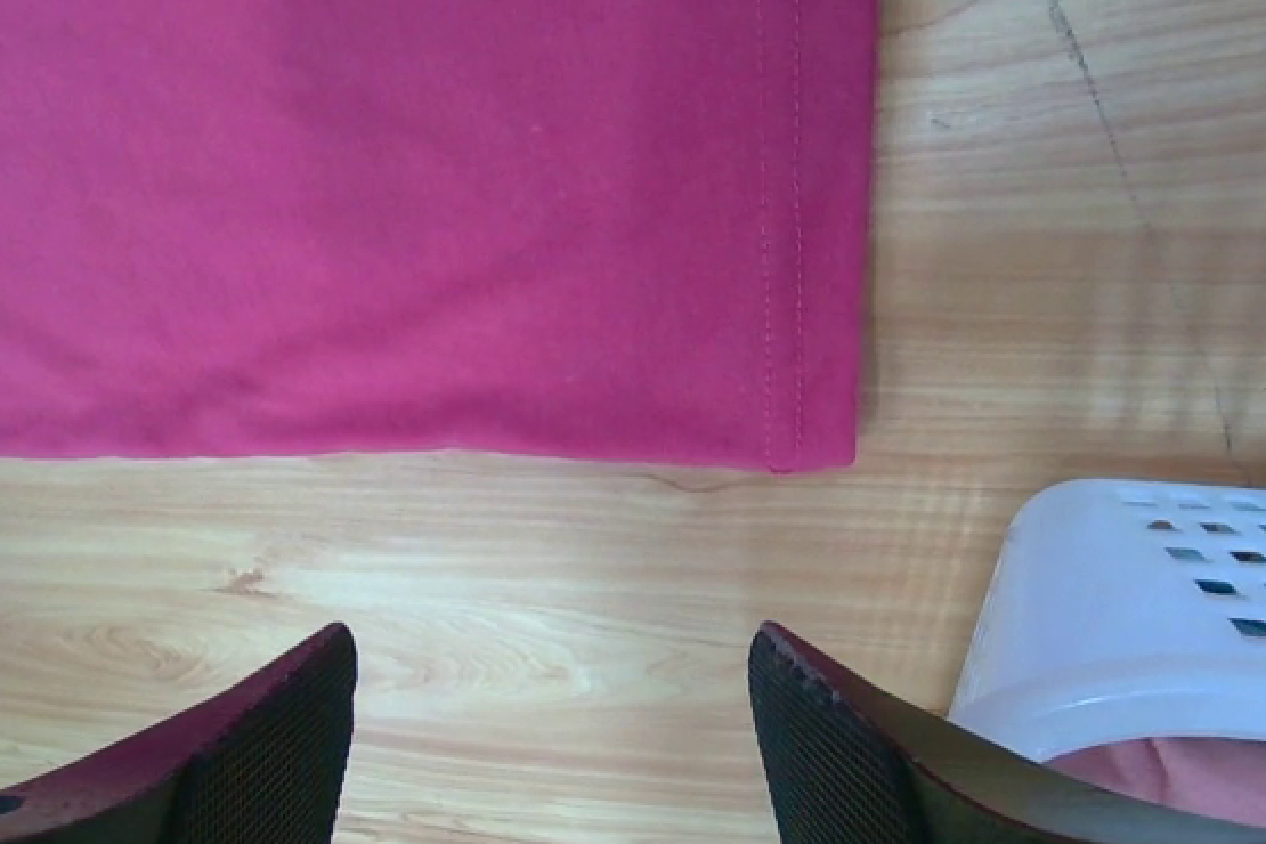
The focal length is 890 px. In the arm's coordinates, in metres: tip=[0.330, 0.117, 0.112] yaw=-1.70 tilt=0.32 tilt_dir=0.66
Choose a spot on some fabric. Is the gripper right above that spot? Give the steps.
Fabric: pixel (163, 217)
Going straight down, the gripper lands at: (639, 387)
Gap right in the picture ~ -0.123 m
Gap up in the picture ~ 0.036 m
Picture right, in the arm's axes = (cos(yaw), sin(yaw)) = (cos(-1.70), sin(-1.70)) = (-0.129, -0.992)
Picture up, in the arm's axes = (-sin(yaw), cos(yaw)) = (0.992, -0.129)
Move = gap right * picture right + gap up * picture up = -0.123 * (-0.129, -0.992) + 0.036 * (0.992, -0.129) = (0.052, 0.117) m
Goal = tip + move = (0.330, 0.117) + (0.052, 0.117) = (0.382, 0.234) m
Distance to move = sqrt(0.052**2 + 0.117**2) = 0.128 m
Lined up (within 0.02 m)? 0.128 >= 0.02, so no
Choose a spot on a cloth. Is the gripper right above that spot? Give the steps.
Cloth: pixel (1232, 778)
Going straight down, the gripper lands at: (639, 387)
Gap right in the picture ~ 0.148 m
Gap up in the picture ~ -0.062 m
Picture right, in the arm's axes = (cos(yaw), sin(yaw)) = (cos(-1.70), sin(-1.70)) = (-0.129, -0.992)
Picture up, in the arm's axes = (-sin(yaw), cos(yaw)) = (0.992, -0.129)
Move = gap right * picture right + gap up * picture up = 0.148 * (-0.129, -0.992) + (-0.062) * (0.992, -0.129) = (-0.081, -0.139) m
Goal = tip + move = (0.330, 0.117) + (-0.081, -0.139) = (0.249, -0.022) m
Distance to move = sqrt((-0.081)**2 + (-0.139)**2) = 0.161 m
Lined up (within 0.02 m)? 0.161 >= 0.02, so no
